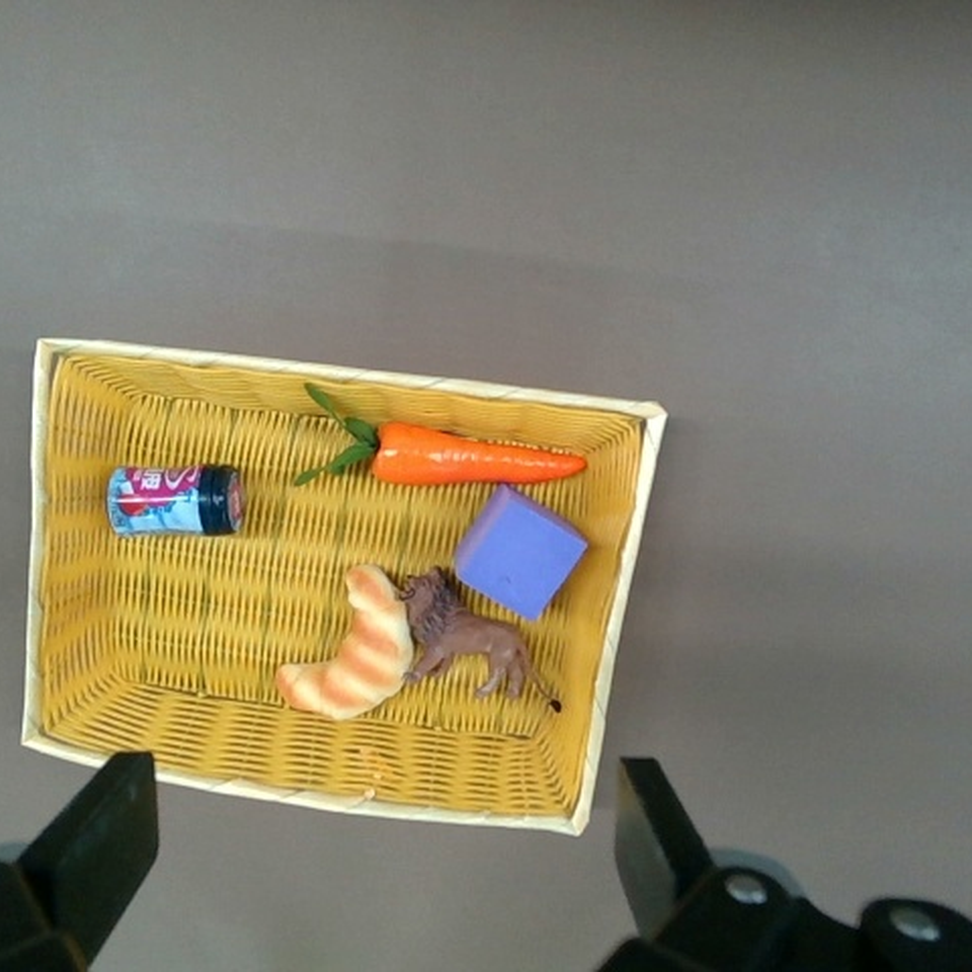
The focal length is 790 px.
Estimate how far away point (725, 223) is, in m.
0.517
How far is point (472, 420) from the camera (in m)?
0.510
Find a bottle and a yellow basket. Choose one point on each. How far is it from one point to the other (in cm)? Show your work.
Bottle: pixel (191, 497), depth ≈ 50.3 cm
Yellow basket: pixel (160, 636), depth ≈ 57.5 cm
Offset across the image ≈ 11.3 cm
Depth offset = 57.5 − 50.3 = 7.2 cm
Straight-line distance = √(offset across the image² + depth offset²) = √(11.3² + 7.2²) = 13.4 cm
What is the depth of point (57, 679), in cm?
53.8
